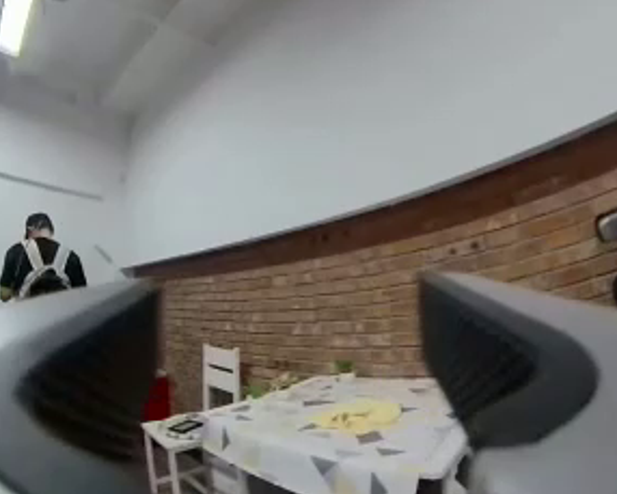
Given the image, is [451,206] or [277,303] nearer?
[451,206]

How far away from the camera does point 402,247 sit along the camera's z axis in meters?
1.32

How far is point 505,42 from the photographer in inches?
34.14

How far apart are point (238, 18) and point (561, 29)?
2.14 meters

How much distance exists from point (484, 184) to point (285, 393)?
1.04 m

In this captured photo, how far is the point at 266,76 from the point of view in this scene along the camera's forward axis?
66.91 inches

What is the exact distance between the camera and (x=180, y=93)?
2.49 m

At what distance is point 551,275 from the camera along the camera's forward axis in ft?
3.16

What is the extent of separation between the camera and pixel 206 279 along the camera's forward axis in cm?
224.6

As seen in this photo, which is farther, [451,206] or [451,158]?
[451,206]

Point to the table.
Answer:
(320, 454)

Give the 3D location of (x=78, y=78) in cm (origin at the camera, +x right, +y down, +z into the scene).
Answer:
(-239.2, -154.2, 253.8)

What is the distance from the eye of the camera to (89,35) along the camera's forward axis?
2013 millimetres

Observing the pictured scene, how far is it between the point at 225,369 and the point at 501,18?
85.11 inches

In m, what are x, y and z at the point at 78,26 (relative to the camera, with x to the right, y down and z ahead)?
(-1.980, -1.686, 1.895)

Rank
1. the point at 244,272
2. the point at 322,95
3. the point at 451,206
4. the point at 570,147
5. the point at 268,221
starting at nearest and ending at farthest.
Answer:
the point at 570,147 → the point at 451,206 → the point at 322,95 → the point at 268,221 → the point at 244,272

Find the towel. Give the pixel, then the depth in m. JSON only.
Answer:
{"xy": [357, 410], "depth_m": 1.043}

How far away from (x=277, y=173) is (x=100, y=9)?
2070 millimetres

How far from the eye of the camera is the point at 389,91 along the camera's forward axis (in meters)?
1.19
